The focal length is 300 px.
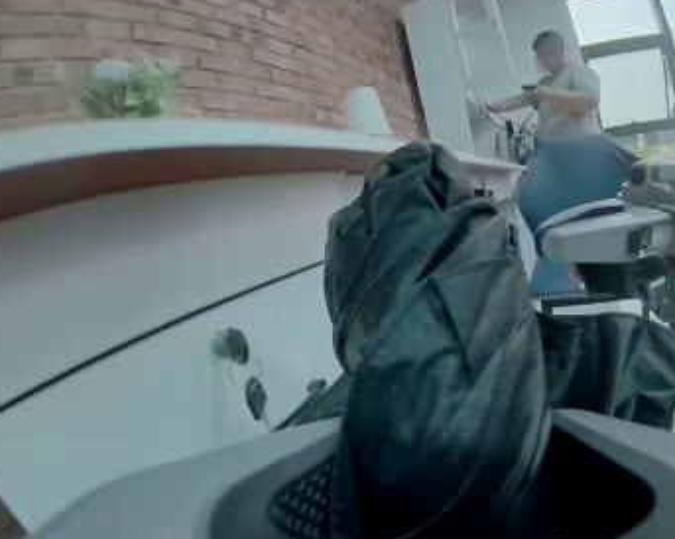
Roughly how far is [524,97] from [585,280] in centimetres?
204.1

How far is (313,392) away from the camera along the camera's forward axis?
24.6cm

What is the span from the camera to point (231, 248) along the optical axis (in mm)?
215

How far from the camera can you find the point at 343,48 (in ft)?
3.824

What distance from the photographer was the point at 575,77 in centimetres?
119.3

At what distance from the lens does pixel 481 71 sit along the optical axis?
129.4 cm

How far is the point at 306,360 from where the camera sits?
24.8 centimetres

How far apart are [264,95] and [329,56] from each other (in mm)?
424

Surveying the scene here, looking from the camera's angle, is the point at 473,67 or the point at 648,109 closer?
the point at 473,67

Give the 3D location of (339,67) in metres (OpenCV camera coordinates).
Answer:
(-0.043, -0.835, 1.146)

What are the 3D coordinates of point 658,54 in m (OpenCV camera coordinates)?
(2.770, -2.186, 1.323)

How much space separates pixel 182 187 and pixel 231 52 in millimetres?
873

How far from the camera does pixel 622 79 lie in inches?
65.50

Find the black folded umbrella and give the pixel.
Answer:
[433, 355]

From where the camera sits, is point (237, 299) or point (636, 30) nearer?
point (237, 299)

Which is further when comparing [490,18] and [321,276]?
[490,18]

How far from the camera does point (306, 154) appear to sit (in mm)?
204

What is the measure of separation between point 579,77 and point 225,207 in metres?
2.052
